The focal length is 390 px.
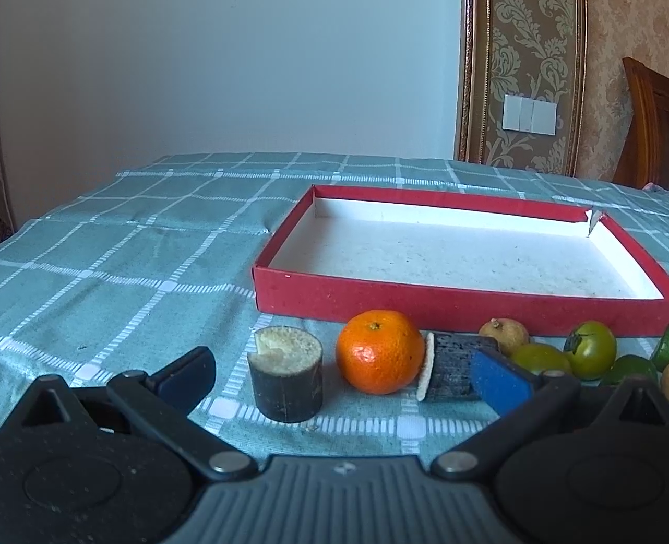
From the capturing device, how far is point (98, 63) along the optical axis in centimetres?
72.4

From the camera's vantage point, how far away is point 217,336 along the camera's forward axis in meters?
0.228

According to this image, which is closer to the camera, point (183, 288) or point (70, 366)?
point (70, 366)

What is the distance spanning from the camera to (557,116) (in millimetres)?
861

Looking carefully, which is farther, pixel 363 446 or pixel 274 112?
pixel 274 112

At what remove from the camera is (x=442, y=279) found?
0.291 meters

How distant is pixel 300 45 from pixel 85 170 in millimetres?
631

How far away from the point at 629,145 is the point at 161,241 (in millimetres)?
1289

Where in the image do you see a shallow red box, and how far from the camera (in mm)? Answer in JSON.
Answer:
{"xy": [461, 302], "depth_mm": 220}

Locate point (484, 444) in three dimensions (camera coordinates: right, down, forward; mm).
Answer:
(29, 34, 66)

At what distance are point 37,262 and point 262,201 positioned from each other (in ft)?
0.888

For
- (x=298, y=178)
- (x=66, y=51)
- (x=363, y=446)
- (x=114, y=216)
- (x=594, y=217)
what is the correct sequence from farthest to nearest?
(x=66, y=51) > (x=298, y=178) > (x=114, y=216) > (x=594, y=217) > (x=363, y=446)

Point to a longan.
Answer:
(502, 335)

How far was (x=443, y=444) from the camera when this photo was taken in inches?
6.32

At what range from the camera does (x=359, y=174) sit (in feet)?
1.869

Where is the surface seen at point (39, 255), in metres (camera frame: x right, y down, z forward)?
(-0.310, -0.014, 0.322)

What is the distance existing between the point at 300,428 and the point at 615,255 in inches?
13.34

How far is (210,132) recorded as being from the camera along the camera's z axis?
2.809ft

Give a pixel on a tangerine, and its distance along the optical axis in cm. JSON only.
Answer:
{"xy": [380, 351], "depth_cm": 17.7}

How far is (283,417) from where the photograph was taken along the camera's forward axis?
17.1 centimetres
